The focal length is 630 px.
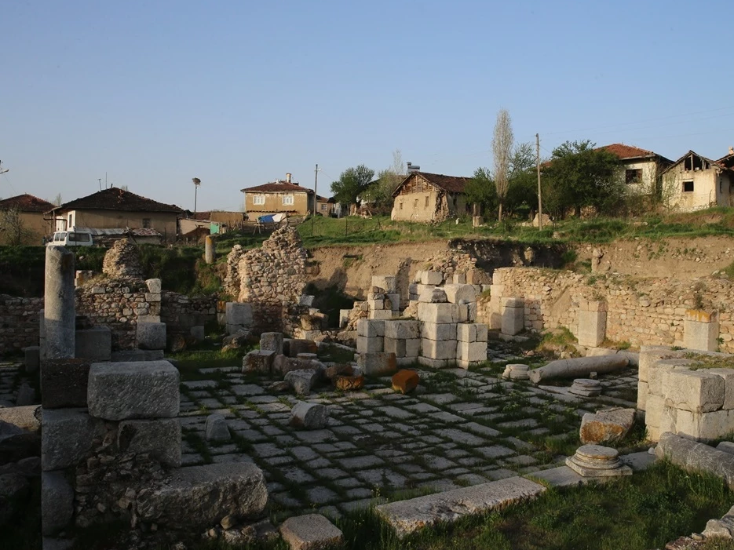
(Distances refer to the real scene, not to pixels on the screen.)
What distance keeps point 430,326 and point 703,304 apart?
21.7 ft

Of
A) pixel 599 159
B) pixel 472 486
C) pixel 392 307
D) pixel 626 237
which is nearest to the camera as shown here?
pixel 472 486

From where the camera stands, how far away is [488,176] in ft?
163

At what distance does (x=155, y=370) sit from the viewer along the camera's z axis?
5159mm

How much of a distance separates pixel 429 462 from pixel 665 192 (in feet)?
130

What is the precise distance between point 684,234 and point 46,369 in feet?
90.0

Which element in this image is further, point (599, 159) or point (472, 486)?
point (599, 159)

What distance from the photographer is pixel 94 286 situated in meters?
17.3

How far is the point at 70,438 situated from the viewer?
493cm

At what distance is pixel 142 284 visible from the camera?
18.0 m

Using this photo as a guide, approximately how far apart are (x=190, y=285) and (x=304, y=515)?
21.3 meters

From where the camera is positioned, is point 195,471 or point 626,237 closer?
point 195,471

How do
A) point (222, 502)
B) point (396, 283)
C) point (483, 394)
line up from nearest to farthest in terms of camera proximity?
1. point (222, 502)
2. point (483, 394)
3. point (396, 283)

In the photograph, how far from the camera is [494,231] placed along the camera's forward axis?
3609cm

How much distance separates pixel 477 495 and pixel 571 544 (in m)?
1.00

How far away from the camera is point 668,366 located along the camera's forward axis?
802 cm

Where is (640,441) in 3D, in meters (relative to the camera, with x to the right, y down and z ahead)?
(3.51, 2.13, 7.97)

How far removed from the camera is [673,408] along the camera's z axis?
753 cm

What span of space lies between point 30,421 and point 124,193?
3569 centimetres

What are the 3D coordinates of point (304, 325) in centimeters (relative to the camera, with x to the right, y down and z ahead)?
(-186, 151, 1891)

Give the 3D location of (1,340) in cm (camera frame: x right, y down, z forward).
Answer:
(-960, 171, 1679)

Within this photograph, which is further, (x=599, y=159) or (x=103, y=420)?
(x=599, y=159)

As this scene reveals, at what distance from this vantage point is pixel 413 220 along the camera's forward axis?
4632 centimetres
